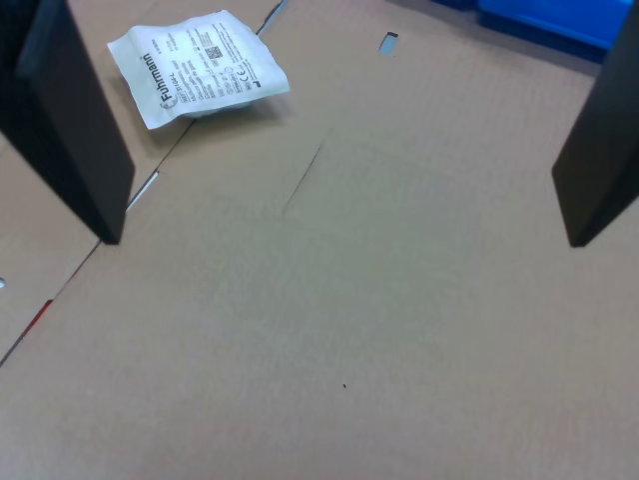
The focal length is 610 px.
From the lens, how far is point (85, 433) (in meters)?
0.245

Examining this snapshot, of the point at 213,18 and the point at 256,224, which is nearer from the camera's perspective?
the point at 256,224

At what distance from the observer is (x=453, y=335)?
30.3 centimetres

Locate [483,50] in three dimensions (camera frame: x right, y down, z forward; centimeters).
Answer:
(12.0, -14.0, 46.3)

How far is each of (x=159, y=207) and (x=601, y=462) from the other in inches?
9.54

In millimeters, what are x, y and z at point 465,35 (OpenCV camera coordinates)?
(109, -154, 471)

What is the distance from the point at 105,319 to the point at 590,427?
226 mm

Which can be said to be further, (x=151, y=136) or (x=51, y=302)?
(x=151, y=136)

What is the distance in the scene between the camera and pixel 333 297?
305 millimetres

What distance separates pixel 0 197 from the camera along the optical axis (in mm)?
307

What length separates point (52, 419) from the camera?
24.7 cm

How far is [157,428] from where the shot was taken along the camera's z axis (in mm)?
251

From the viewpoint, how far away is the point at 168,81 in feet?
1.127

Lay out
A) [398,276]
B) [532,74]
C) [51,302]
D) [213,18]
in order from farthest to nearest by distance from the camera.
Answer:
[532,74] → [213,18] → [398,276] → [51,302]

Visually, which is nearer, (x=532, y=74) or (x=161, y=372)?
(x=161, y=372)

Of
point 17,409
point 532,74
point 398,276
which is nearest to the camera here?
point 17,409

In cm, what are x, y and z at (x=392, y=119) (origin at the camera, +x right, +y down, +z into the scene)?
(4.5, -7.7, 39.6)

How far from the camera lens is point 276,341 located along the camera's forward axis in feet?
0.933

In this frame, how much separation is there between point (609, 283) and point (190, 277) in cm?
22.6

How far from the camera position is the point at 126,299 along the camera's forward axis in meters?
0.285

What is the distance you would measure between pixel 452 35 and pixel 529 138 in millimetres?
113

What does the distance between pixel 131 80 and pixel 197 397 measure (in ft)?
0.615

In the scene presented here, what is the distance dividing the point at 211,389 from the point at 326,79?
229 millimetres
